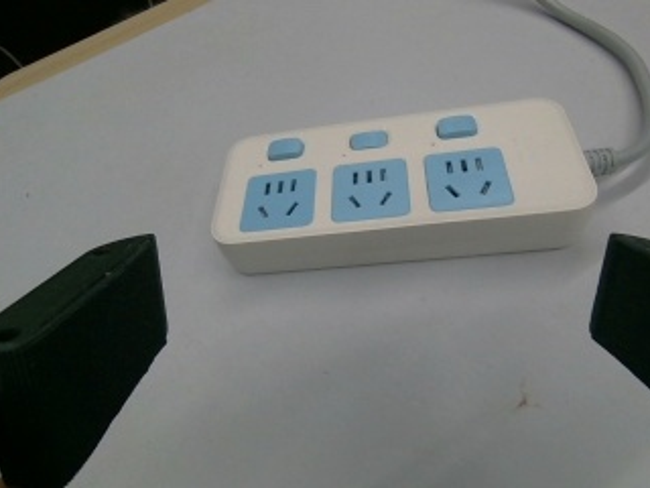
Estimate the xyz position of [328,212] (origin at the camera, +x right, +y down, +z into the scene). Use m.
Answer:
(0.002, -0.014, 0.195)

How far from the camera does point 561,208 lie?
0.171 m

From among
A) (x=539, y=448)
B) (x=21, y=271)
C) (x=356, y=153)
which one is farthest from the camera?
(x=21, y=271)

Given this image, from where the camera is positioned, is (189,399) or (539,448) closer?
(539,448)

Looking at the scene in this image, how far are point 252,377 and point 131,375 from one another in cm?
11.6

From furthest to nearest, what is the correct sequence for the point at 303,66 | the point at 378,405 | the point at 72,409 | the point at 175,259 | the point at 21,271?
the point at 303,66, the point at 21,271, the point at 175,259, the point at 378,405, the point at 72,409

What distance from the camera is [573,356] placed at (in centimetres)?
16.5

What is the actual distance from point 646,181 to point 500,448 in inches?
5.67

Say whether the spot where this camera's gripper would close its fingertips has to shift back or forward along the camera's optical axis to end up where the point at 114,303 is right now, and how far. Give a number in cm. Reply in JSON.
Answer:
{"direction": "back", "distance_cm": 3.5}

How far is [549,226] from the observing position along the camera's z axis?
0.584 feet

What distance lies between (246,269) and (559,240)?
0.143 metres

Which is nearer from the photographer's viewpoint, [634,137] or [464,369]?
[464,369]

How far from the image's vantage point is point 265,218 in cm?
20.1

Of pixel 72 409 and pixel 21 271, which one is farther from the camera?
pixel 21 271

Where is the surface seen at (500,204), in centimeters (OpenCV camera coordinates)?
(7.2, -1.6, 17.7)

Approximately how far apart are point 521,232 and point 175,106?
0.256m

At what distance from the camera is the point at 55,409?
2.47 inches

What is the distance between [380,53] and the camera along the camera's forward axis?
0.306 metres

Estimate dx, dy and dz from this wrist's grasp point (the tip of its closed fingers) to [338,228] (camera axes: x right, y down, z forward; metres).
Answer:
(-0.009, -0.009, 0.078)

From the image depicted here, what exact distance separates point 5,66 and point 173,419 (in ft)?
6.149

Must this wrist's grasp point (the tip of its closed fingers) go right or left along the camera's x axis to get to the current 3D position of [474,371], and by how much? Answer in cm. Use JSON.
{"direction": "right", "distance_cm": 4.4}

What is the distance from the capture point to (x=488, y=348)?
0.175m

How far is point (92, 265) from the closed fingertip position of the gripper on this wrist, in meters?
0.064

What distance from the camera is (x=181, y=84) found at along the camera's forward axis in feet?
1.112

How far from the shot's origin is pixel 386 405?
0.171 metres

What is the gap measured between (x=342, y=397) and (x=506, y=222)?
3.84 inches

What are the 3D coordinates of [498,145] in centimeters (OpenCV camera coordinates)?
(7.9, -4.5, 19.6)
